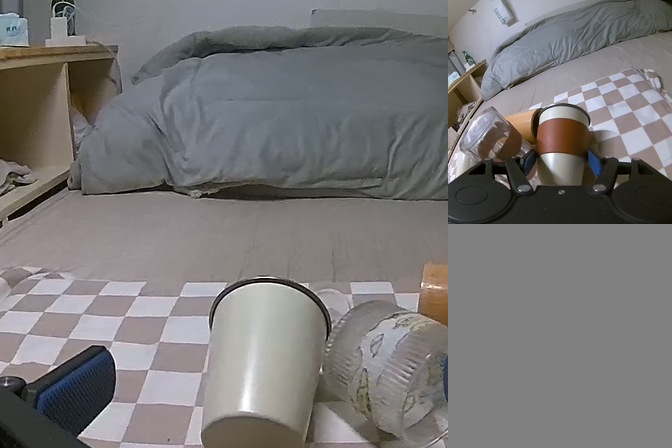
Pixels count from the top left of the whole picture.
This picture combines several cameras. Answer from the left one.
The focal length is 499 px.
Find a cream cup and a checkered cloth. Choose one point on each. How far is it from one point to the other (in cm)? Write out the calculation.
Cream cup: at (260, 375), depth ≈ 25.9 cm
Checkered cloth: at (60, 315), depth ≈ 41.0 cm
Gap across the image ≈ 18.5 cm
Depth gap = 41.0 - 25.9 = 15.1 cm
Total distance = √(gap across the image² + depth gap²) = √(18.5² + 15.1²) = 23.9 cm
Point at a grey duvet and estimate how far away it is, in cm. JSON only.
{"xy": [414, 109], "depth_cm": 102.3}
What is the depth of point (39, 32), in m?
1.29
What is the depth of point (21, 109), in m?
1.03
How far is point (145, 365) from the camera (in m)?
0.35
